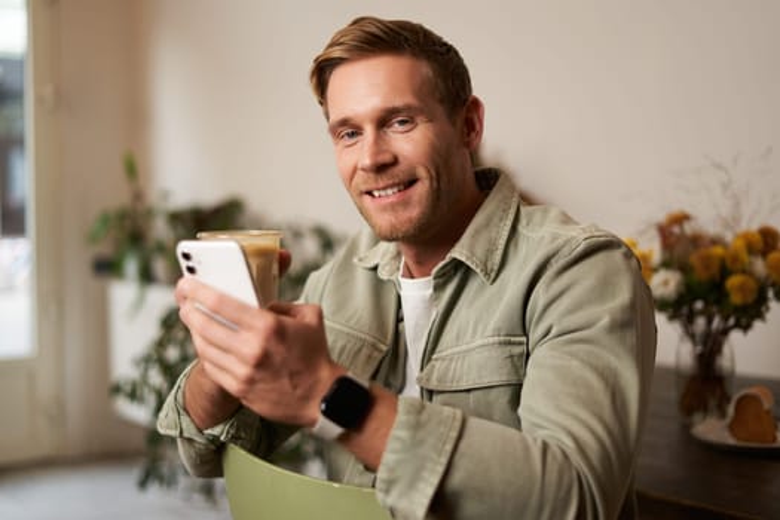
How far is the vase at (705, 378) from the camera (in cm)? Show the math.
Opposite edges: (686, 336), (686, 421)
Actual span ≈ 17.5 cm
Span in the image = 421 - 336 = 85 px
Focal length ≈ 840 px
Depth = focal length * actual span / span in the image = 840 * 17.5 / 85 = 172.9 cm
